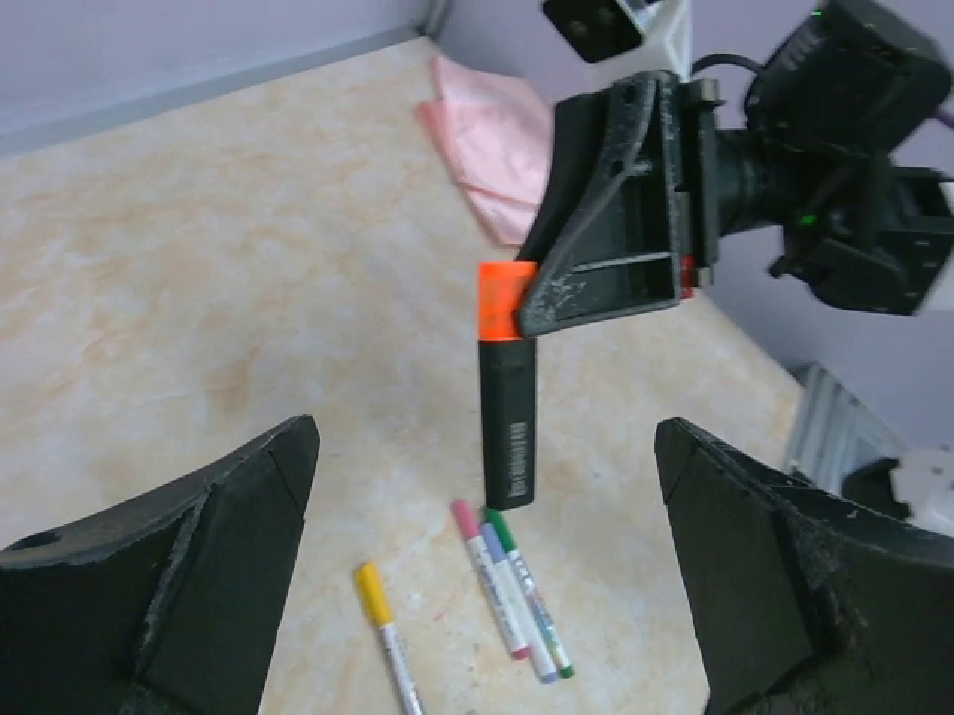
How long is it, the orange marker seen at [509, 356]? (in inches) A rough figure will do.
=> 4 inches.
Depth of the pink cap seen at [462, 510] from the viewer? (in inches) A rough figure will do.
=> 18 inches.
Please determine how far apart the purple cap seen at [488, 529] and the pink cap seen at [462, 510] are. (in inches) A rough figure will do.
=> 1 inch.
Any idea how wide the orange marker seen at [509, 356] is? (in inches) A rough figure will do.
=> 1 inch.
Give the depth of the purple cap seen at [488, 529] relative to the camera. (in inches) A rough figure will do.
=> 18 inches.
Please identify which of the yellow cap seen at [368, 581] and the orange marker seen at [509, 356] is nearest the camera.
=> The orange marker.
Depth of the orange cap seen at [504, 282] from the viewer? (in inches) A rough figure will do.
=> 9 inches.
